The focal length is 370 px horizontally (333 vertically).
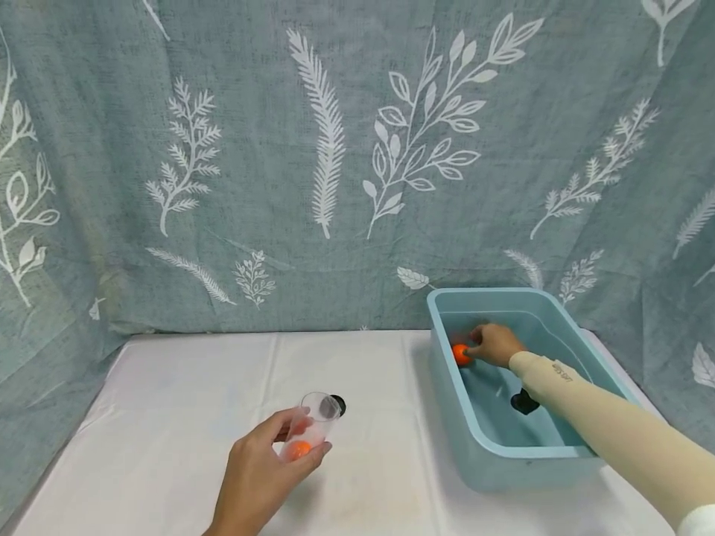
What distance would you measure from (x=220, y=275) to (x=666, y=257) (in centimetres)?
78.9

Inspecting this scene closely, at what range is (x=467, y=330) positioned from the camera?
710mm

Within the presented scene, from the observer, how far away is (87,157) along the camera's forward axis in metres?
0.522

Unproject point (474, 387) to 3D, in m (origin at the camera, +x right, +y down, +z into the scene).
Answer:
(0.219, 0.249, 0.692)

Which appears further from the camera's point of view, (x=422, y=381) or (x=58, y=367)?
(x=422, y=381)

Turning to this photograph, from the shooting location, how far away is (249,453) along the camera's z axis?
383 mm

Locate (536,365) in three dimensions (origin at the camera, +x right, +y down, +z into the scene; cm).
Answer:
(24.1, 14.5, 49.6)

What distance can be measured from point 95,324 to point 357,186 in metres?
0.482

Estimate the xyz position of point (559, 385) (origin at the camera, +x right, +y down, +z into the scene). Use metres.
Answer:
(0.251, 0.163, 0.459)

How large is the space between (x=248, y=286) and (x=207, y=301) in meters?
0.088

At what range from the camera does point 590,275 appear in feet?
2.423

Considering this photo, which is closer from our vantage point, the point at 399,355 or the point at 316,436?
the point at 316,436

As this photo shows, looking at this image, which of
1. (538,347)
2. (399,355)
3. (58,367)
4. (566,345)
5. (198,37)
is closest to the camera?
(198,37)

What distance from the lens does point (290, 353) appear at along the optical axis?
0.726 meters

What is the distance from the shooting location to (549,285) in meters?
0.750

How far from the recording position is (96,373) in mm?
621

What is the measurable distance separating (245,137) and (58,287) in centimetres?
33.7

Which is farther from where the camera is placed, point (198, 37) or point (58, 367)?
point (58, 367)

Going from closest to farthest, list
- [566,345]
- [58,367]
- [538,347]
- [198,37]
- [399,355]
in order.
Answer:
1. [198,37]
2. [58,367]
3. [566,345]
4. [538,347]
5. [399,355]

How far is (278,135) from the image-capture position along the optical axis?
0.509 metres

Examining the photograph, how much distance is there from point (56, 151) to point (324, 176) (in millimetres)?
363

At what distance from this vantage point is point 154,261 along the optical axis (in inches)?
24.94

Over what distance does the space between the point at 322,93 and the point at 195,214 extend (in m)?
0.289
